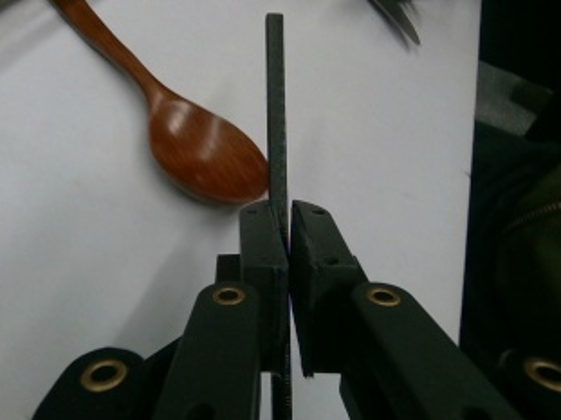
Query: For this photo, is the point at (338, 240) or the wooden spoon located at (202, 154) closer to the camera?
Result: the point at (338, 240)
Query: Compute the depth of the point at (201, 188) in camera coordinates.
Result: roughly 15.4 centimeters
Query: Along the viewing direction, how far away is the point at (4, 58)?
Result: roughly 17.8 centimeters
